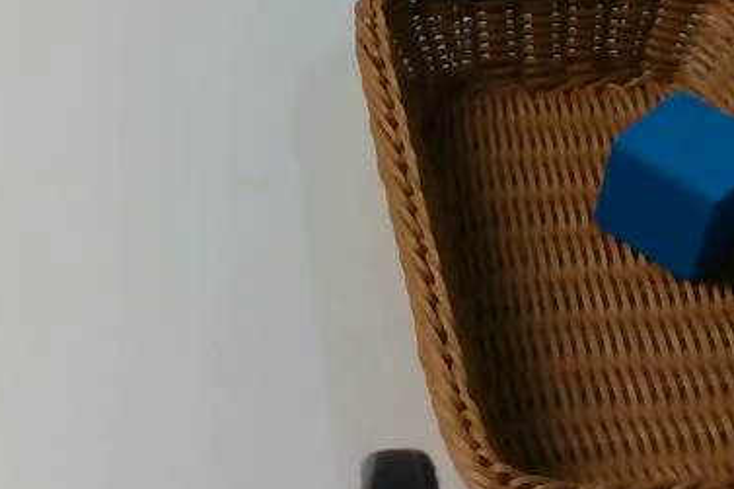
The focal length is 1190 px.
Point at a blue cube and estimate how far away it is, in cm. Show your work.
Position in the image: (682, 184)
Edge pixels: (645, 259), (724, 111)
Span in pixels = sqrt((724 - 645)^2 + (259 - 111)^2) = 168 px
Real span: about 7.2 cm
Depth = focal length * real span / span in pixels = 1190 * 7.2 / 168 = 51.0 cm
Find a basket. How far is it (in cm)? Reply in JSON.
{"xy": [419, 230], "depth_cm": 47.5}
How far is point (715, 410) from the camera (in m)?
0.478
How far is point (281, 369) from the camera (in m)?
0.499
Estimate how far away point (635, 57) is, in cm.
61.4
